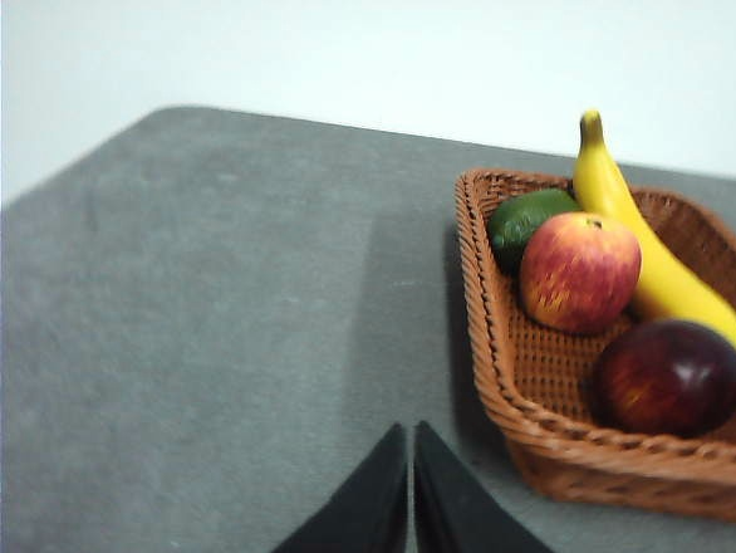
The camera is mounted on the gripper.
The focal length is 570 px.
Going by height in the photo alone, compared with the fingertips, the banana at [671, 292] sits higher.
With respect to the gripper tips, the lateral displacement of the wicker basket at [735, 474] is 12 centimetres to the right.
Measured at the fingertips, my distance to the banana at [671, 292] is 28 centimetres.
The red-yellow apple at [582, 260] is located 23 centimetres from the end effector's fingertips.
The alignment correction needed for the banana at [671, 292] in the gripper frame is 16 centimetres to the right and 5 centimetres down.
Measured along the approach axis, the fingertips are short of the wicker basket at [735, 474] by 7 centimetres.
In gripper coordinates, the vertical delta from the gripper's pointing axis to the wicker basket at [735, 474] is 6 centimetres down.
